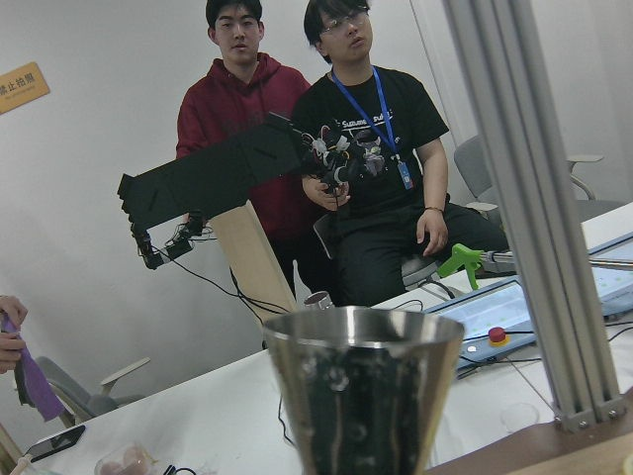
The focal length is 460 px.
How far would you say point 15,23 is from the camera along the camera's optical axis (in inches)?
80.98

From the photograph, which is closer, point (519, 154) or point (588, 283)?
point (519, 154)

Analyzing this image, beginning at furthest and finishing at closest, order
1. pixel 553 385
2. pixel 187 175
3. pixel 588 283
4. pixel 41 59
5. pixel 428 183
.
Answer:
pixel 41 59, pixel 428 183, pixel 187 175, pixel 553 385, pixel 588 283

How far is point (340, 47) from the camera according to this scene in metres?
1.338

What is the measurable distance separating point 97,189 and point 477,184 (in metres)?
1.827

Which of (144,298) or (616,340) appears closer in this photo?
(616,340)

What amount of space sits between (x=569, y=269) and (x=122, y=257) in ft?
7.430

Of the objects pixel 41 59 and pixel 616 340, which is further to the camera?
pixel 41 59

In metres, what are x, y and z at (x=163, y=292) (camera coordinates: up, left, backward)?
(-0.273, 0.801, -2.406)

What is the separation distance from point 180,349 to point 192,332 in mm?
118

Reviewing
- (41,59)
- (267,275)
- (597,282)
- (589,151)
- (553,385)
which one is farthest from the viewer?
(589,151)

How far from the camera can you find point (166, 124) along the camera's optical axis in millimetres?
2218

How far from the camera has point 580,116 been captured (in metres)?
2.357

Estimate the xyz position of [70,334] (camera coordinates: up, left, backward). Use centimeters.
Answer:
(-49.7, 129.1, -240.9)

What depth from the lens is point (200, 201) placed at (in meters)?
1.033

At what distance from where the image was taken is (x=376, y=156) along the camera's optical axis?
146.2cm

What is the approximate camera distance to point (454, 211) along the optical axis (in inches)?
55.66

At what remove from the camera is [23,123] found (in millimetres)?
2156

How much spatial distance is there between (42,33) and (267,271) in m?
1.816

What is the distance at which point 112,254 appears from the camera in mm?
2334

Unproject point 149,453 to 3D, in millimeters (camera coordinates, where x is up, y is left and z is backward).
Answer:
(-459, 359, -986)

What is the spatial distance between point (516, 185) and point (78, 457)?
1.157 metres

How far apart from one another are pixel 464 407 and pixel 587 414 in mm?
277
